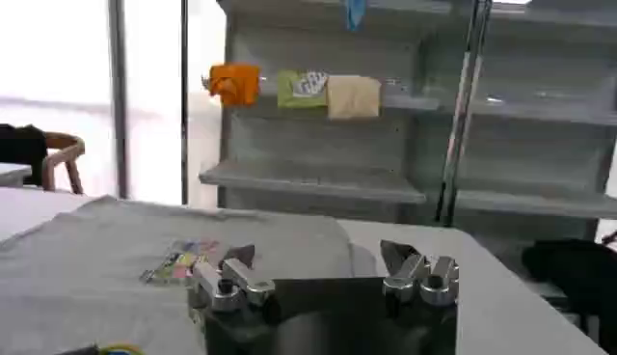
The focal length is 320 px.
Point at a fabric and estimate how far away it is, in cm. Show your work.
Position in the image: (352, 90)
Opposite edges: (328, 97), (379, 97)
Size in pixels = 379 − 328 = 51 px
Physical size ≈ 18.9 cm
Depth = focal length × physical size / size in pixels = 320 × 18.9 / 51 = 118.6 cm
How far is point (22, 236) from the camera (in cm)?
51.3
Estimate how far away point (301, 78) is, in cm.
118.1
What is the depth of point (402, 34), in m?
1.484
